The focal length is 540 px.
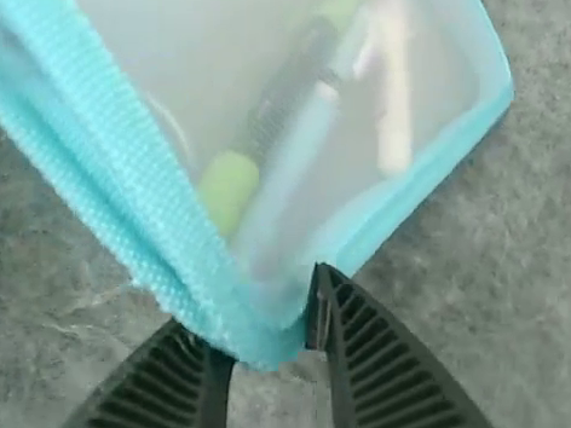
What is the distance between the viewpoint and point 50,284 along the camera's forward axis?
0.680 feet

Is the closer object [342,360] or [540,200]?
[342,360]

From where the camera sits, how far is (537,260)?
0.23 m

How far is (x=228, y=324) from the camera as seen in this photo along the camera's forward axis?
110 millimetres

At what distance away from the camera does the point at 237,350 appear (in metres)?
0.11

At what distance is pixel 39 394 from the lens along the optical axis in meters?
0.20

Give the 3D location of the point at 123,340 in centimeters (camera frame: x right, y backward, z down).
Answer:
(-5.9, -20.8, 4.7)

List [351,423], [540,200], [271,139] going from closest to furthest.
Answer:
[351,423] → [271,139] → [540,200]

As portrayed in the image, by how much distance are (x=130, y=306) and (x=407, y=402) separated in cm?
14.2

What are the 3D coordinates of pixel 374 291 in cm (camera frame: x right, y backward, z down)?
(3.6, -21.9, 3.2)

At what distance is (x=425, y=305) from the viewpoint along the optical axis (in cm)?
22.1

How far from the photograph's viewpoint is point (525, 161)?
233 millimetres

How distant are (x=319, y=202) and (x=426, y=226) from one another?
0.06 m

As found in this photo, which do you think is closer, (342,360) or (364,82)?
(342,360)

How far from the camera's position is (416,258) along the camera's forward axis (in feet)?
0.73

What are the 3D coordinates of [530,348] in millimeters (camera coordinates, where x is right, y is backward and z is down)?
(103, -224, 57)

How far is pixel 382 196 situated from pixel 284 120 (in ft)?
0.15

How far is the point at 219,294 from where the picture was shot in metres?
0.11

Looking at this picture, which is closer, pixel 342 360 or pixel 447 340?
pixel 342 360

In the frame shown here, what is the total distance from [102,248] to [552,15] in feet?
0.72

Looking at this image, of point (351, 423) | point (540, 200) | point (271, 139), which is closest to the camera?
point (351, 423)

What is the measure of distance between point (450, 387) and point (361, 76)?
134 millimetres

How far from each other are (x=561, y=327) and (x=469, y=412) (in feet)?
0.55
